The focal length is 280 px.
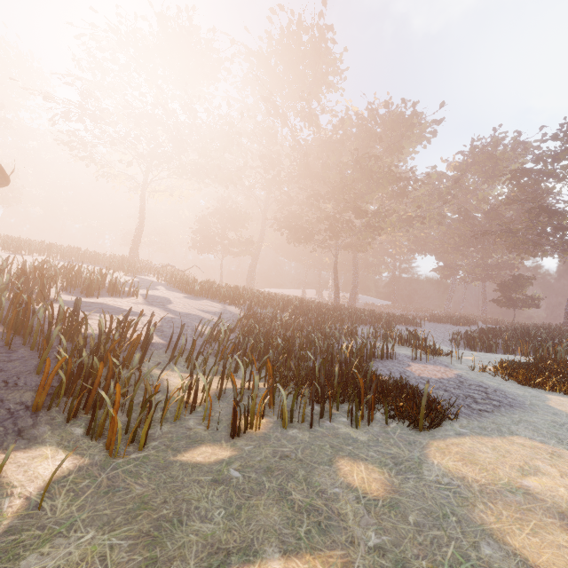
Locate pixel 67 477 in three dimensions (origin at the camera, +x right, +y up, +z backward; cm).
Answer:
(-275, -245, -361)

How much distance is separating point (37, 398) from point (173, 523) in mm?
3063

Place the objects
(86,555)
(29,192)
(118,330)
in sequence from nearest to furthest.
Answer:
(86,555) → (118,330) → (29,192)

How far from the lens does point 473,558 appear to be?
303 centimetres

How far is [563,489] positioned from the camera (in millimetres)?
4277

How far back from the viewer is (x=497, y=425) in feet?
21.2

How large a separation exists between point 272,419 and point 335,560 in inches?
129

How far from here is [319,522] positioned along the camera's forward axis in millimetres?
3414

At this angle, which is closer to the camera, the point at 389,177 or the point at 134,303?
the point at 134,303

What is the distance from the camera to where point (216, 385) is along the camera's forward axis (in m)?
7.49

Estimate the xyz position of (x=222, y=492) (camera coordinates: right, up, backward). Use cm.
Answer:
(-82, -278, -380)

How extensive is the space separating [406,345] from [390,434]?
13499mm

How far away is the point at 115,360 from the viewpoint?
513 cm

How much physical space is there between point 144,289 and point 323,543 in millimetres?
18232

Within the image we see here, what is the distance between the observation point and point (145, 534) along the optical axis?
120 inches

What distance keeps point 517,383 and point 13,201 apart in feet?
218

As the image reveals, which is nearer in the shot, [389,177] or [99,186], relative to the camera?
[389,177]

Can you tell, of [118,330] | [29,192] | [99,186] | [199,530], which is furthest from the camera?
[29,192]

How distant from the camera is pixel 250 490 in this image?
12.7 ft

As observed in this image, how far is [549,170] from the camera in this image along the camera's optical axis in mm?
34906

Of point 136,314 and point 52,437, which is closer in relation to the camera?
point 52,437

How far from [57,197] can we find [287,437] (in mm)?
87510

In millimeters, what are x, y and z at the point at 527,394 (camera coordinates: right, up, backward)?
(7687, -3486, -8961)
